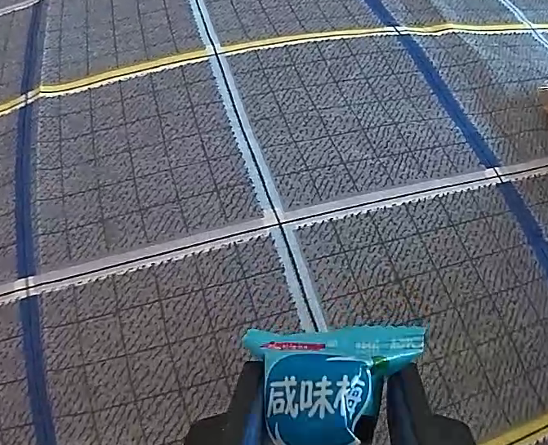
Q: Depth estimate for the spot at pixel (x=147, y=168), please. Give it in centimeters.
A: Around 21.3 centimeters
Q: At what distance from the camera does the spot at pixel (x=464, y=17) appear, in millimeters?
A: Around 287 millimeters
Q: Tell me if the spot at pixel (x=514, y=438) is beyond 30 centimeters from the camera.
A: No
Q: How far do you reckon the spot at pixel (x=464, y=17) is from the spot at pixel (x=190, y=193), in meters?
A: Around 0.211 meters
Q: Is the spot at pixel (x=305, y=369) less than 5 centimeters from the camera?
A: No
